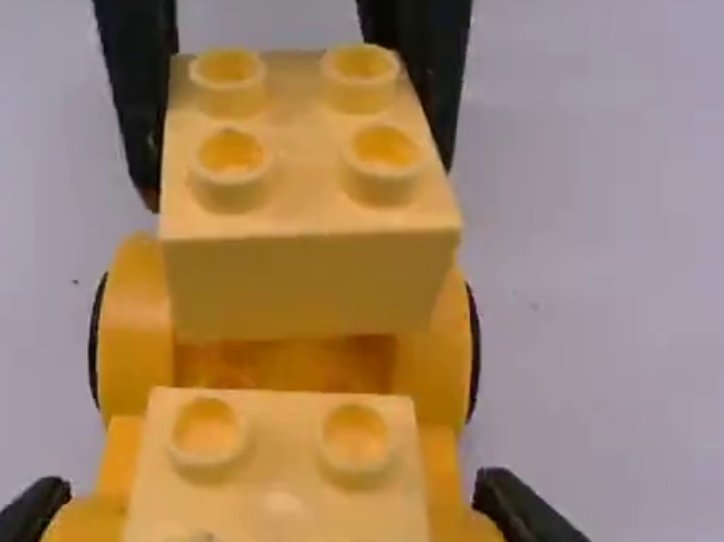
Prompt: How far left or right should I steer the arm to line up with the studs at column 233, row 160?
Response: left: 0.2 inches

Prompt: Alignment to the low block at column 272, row 506, two components please: lateral and vertical.
[a] left: 0.0 inches / up: 0.9 inches [b] left: 0.0 inches / down: 0.9 inches
Response: a

Prompt: Tell me the along-axis distance from the gripper's tips to the studs at column 233, row 160.
Response: 0.2 inches

